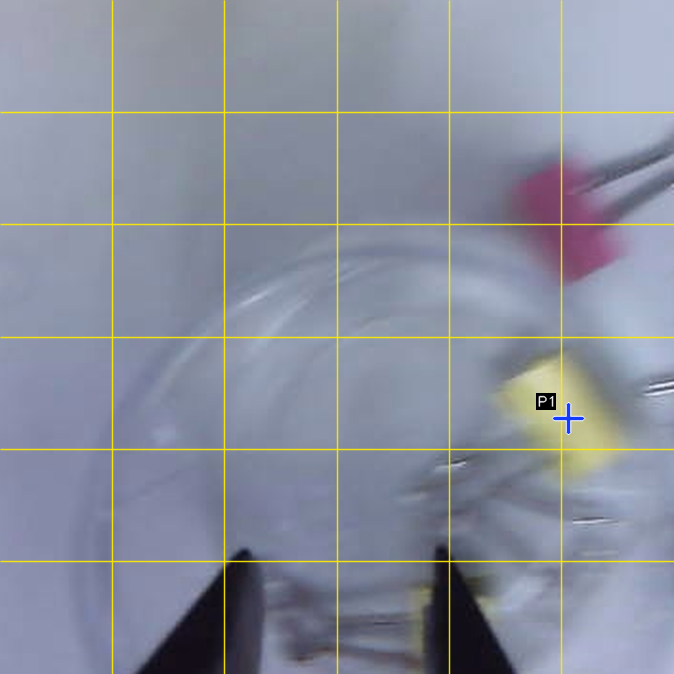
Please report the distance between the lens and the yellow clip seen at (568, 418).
19.3 centimetres
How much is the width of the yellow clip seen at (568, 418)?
2.0 centimetres
